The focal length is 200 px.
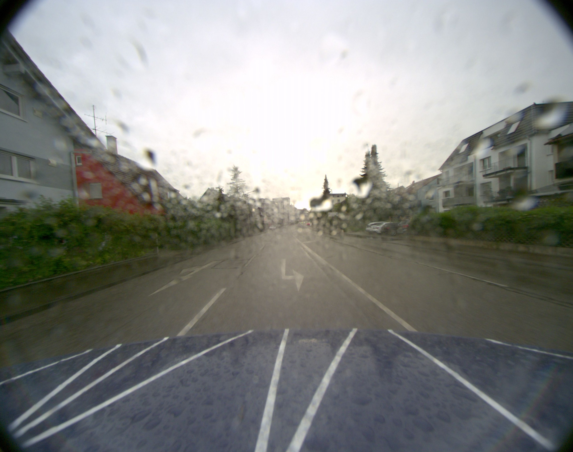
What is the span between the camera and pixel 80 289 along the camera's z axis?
22.0 feet

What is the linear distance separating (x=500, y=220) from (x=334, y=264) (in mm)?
8080

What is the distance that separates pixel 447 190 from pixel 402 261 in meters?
28.2

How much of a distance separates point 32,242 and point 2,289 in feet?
3.93

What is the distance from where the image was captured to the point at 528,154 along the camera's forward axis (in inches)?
734

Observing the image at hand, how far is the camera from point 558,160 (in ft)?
50.3

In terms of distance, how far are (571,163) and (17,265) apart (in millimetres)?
29266

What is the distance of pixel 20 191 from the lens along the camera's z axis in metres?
9.13

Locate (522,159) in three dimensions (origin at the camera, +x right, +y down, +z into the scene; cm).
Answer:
(2407, -711, 2067)

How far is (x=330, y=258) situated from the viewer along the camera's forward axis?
10.0 meters

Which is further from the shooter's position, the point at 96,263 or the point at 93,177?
the point at 93,177

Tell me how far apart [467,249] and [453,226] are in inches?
66.6

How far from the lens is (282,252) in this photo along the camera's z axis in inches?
510

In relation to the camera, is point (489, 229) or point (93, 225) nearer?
point (93, 225)

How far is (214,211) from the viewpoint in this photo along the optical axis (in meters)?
23.9

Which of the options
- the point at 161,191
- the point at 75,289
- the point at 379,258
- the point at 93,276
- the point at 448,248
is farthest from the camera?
the point at 161,191

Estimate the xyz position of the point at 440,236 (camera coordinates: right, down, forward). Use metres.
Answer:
(9.94, 0.55, 13.12)

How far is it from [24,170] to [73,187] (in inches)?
72.6

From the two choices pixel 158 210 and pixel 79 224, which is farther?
pixel 158 210

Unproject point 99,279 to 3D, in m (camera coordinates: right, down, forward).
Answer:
(-6.45, 1.75, 6.89)

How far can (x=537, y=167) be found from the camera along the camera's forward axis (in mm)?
18162

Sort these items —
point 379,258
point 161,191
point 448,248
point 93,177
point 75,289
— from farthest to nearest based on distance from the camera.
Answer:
point 161,191
point 93,177
point 448,248
point 379,258
point 75,289

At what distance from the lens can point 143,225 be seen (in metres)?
9.56
